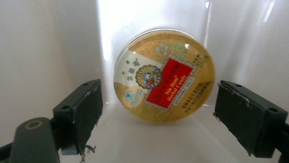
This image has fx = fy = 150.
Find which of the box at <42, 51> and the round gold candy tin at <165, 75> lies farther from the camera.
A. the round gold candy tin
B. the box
B

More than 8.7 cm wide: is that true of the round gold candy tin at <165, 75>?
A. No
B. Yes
A

